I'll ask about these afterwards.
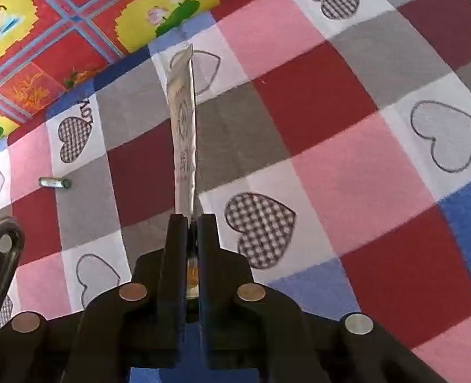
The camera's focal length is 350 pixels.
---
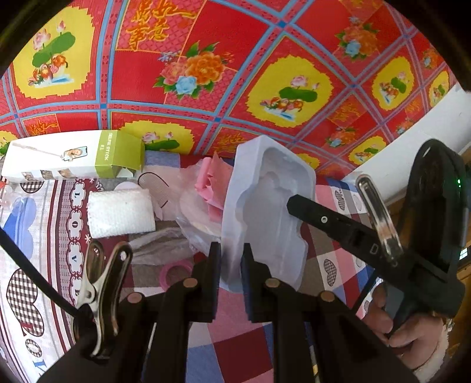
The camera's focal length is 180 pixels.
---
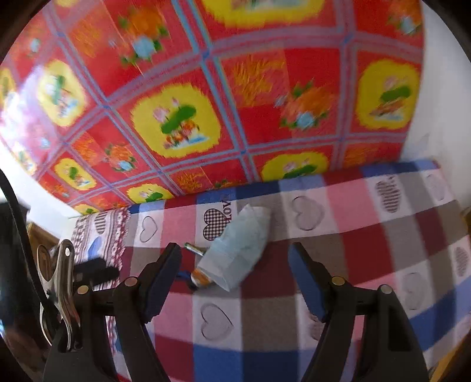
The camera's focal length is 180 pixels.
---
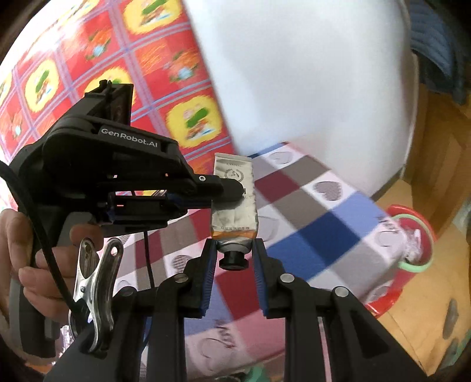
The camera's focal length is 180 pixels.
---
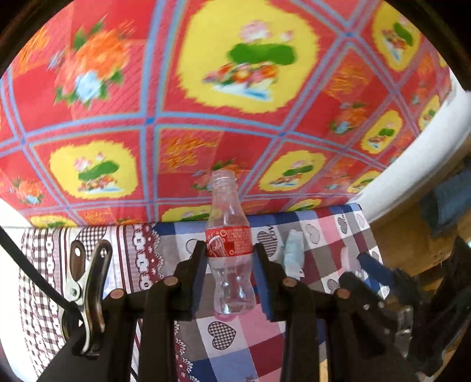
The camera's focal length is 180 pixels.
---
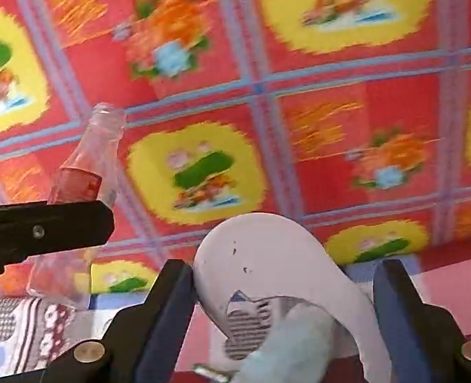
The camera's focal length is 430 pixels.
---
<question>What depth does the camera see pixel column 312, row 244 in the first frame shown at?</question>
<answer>228 mm.</answer>
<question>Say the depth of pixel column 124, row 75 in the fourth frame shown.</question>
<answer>258 mm.</answer>
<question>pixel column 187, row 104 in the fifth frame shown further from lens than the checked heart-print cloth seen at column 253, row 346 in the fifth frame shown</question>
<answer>No.</answer>
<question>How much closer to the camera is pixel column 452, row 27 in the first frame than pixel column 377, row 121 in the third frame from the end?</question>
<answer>376 mm.</answer>
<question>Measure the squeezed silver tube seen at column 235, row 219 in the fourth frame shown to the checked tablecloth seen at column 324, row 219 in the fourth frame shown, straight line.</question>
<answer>201 mm.</answer>
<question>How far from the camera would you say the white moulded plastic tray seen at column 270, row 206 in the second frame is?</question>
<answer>151 mm.</answer>
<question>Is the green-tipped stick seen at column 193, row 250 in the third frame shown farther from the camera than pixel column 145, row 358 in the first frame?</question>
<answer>Yes.</answer>
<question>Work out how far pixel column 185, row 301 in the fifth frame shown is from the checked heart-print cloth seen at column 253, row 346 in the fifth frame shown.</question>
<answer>299 mm.</answer>
